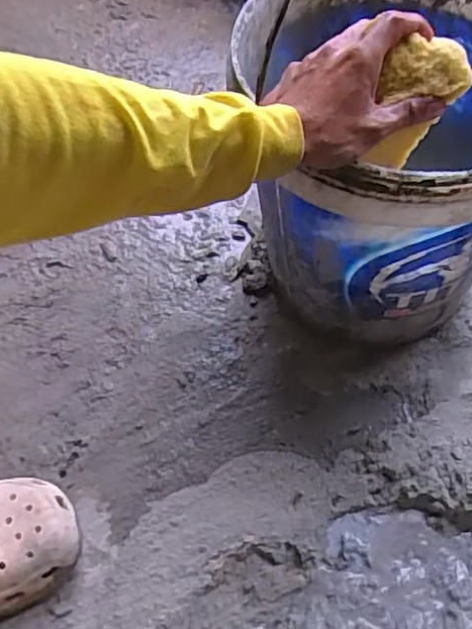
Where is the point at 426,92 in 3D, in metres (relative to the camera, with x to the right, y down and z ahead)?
(0.141, -0.165, 0.449)

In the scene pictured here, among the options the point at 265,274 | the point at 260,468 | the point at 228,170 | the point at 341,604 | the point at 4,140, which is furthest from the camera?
the point at 265,274

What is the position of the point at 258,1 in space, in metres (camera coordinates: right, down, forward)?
(0.020, -0.286, 0.563)

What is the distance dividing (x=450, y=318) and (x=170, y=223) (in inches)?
14.75

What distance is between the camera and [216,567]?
0.595 m

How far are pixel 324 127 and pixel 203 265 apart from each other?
40.2cm

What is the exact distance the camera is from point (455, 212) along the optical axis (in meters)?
0.469

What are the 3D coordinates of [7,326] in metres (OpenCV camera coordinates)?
(-0.261, 0.012, 0.771)

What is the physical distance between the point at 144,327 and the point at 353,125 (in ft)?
1.337

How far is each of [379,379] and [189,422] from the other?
0.707 ft

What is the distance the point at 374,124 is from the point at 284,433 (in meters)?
0.368

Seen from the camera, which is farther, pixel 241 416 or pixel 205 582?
pixel 241 416

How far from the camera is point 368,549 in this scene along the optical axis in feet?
2.006

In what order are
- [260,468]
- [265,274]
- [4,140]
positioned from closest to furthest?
[4,140] → [260,468] → [265,274]

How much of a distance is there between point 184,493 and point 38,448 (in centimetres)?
16.4

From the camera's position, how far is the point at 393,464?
63.6 centimetres

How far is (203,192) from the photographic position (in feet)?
1.357

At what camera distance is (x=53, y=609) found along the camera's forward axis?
0.620m

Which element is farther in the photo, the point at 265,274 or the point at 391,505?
the point at 265,274

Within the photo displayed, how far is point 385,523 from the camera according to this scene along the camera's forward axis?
62.2cm

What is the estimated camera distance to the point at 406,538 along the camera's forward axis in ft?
2.012

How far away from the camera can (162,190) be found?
38.9 centimetres

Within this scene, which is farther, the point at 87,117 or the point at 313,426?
the point at 313,426
